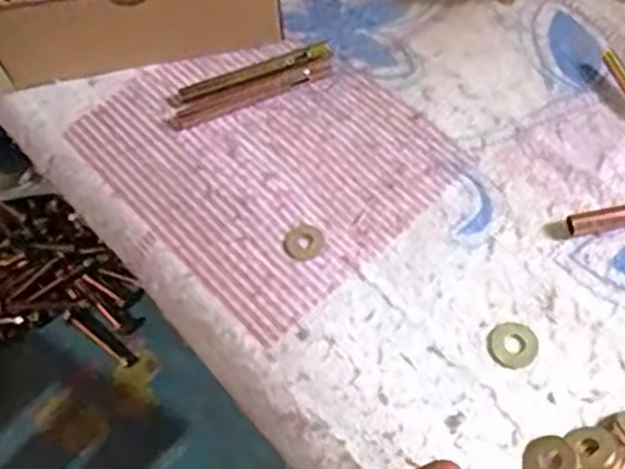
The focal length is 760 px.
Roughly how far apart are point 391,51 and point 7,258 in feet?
2.16

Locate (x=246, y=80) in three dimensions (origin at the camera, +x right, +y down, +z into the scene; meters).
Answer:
(-0.042, -0.100, 0.489)

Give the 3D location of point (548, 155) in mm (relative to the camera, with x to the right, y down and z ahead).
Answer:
(145, -48, 460)

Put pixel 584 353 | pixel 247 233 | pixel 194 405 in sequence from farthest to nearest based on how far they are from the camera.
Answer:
pixel 194 405, pixel 247 233, pixel 584 353

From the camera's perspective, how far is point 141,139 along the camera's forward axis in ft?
1.57

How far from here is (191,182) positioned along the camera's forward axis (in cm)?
45.7

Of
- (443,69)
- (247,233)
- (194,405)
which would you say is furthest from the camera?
(194,405)

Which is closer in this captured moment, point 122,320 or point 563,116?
point 563,116

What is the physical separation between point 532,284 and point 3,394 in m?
0.74

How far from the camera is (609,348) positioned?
399mm

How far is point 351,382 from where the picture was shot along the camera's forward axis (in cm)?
39.3

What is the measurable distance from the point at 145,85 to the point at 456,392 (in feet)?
0.91

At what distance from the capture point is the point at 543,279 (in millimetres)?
421

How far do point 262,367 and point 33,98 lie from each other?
0.25 metres

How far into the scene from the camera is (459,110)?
0.48 metres

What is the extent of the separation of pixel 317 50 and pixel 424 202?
132mm

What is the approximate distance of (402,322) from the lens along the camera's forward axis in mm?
410

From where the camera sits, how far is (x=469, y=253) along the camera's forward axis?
0.43 metres

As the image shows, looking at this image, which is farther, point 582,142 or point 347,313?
point 582,142

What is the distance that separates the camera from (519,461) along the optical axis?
0.37 meters

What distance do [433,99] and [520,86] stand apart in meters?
0.06

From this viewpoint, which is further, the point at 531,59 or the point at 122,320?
the point at 122,320

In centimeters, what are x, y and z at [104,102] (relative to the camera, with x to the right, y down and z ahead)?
(-13.5, -8.6, 49.9)
